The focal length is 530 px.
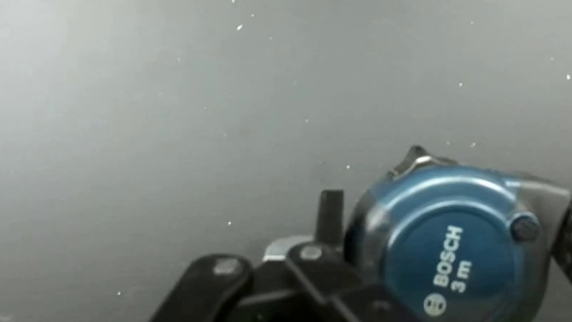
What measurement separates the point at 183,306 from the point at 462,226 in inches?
3.17

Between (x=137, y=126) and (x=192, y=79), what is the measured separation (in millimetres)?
36

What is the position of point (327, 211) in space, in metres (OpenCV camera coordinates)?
(0.012, 0.014, 0.145)

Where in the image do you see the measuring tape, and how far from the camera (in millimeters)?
(450,251), 145 millimeters

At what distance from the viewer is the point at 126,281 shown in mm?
281

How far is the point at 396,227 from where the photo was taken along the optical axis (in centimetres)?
14.3

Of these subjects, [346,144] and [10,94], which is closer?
[346,144]

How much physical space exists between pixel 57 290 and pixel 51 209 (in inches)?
1.64

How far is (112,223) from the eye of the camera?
0.916 feet

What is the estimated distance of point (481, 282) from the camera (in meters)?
0.15

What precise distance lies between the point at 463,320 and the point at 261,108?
0.15m

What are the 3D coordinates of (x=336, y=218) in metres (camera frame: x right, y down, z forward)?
(0.014, 0.015, 0.140)

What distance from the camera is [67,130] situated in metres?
0.28

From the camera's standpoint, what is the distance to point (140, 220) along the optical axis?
277mm

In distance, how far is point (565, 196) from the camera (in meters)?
0.15

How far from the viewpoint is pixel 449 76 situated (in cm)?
24.3

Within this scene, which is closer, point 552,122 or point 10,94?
point 552,122

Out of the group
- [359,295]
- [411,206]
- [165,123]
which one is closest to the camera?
[359,295]
